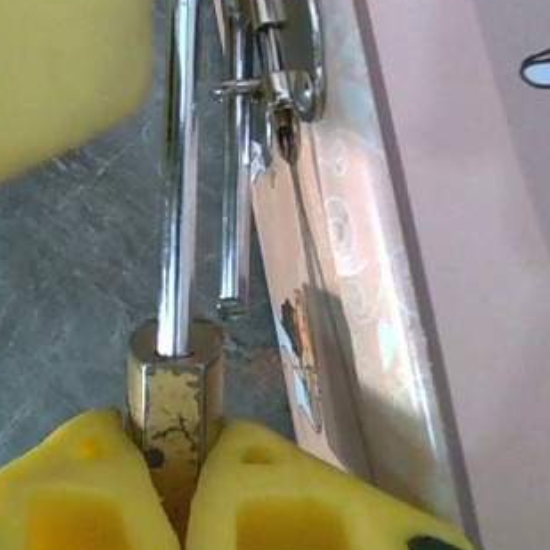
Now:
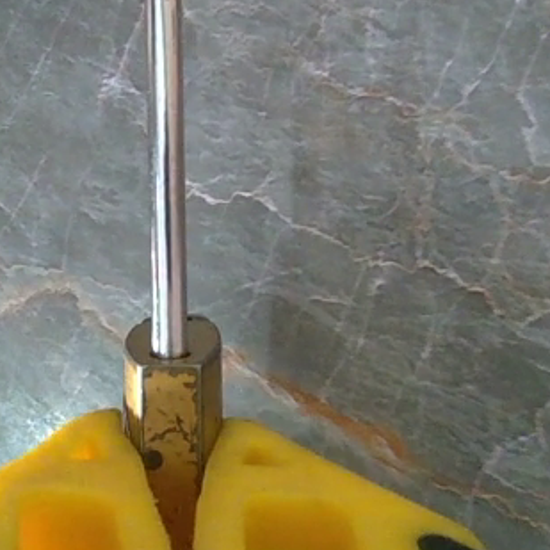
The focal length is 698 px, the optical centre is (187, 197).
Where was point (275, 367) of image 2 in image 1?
out of view
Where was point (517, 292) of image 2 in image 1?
out of view
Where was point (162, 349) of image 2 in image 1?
moved
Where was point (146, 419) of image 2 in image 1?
moved
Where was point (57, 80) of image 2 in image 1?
out of view
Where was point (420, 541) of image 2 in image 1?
on the gripper
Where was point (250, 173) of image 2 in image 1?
out of view
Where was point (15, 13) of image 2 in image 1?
out of view
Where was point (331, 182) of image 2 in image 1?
out of view
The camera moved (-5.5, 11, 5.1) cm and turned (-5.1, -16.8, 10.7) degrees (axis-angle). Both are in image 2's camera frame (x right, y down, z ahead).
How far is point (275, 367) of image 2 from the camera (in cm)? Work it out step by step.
Same point in image 1: out of view, so can't triangulate
Depth ≈ 12.7 cm
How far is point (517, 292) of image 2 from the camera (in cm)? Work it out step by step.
Same point in image 1: out of view, so can't triangulate
Depth ≈ 11.5 cm
